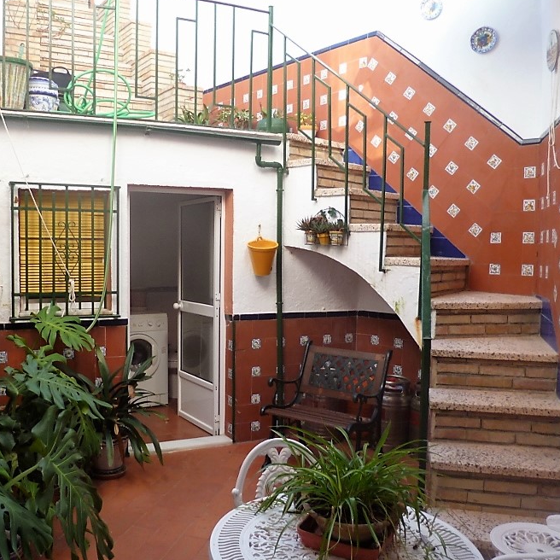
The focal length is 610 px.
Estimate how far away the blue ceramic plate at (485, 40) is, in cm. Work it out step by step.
Opposite edges: (469, 40), (498, 40)
Actual size ≈ 18.9 cm
Size in pixels = 498 - 469 = 29 px
Depth = focal length * actual size / size in pixels = 610 * 18.9 / 29 = 397.6 cm
